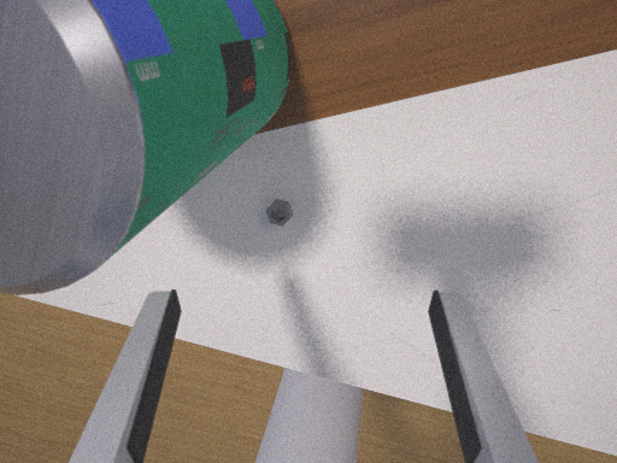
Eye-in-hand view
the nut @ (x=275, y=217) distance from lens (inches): 7.9
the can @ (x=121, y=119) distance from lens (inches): 2.7
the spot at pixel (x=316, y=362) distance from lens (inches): 9.2
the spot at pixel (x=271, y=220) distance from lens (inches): 7.9
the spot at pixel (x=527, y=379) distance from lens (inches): 8.6
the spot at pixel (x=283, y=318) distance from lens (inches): 8.9
